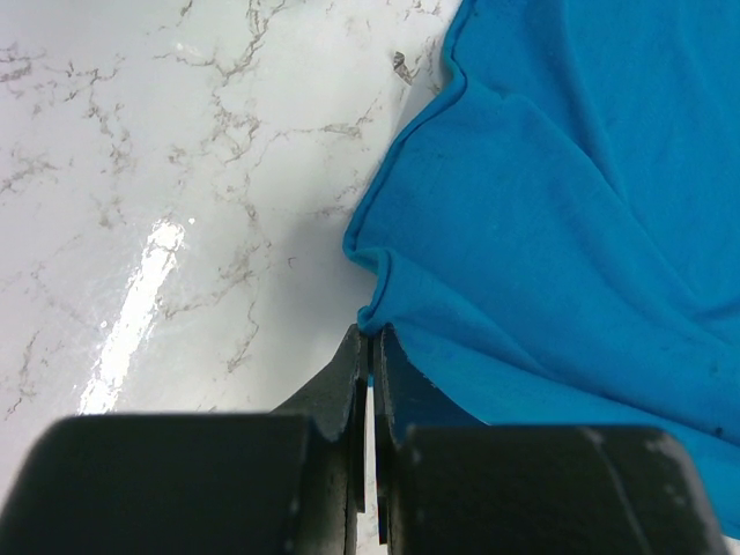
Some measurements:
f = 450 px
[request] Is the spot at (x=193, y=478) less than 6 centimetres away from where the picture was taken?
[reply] Yes.
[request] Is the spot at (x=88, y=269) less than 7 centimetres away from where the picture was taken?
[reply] No.
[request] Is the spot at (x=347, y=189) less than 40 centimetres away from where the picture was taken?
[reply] Yes.
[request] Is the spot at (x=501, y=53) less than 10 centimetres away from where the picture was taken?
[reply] No.
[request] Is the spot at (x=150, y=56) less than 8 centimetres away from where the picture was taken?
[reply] No.
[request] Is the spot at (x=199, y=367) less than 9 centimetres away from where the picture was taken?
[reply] No.
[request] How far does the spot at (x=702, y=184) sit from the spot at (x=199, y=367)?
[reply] 27.5 centimetres.
